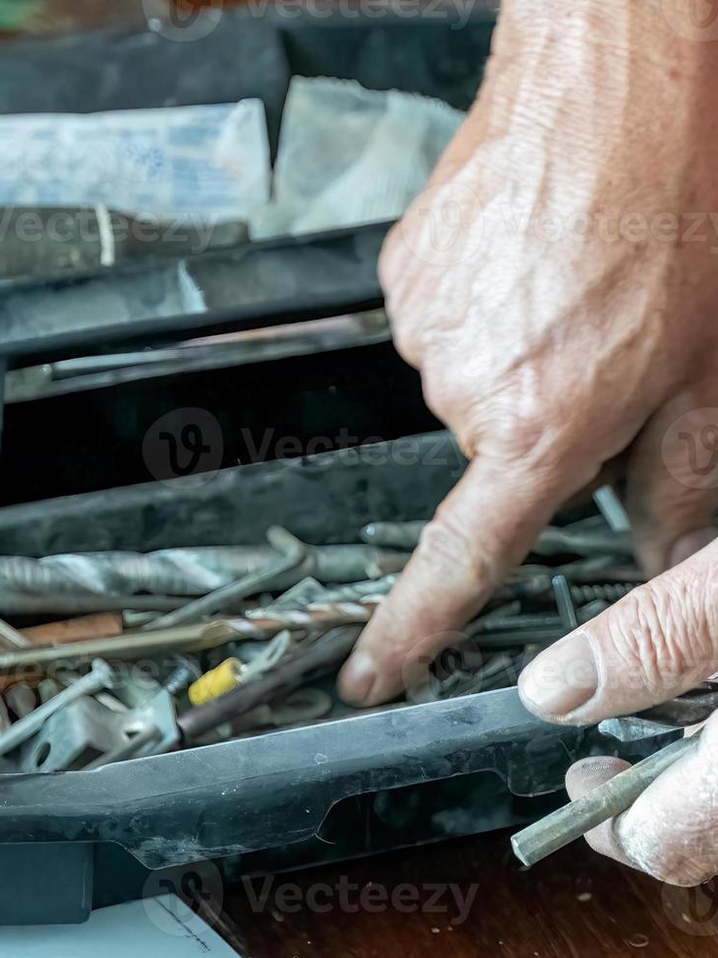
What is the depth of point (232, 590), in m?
0.941
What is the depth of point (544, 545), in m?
0.962
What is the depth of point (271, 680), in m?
0.910
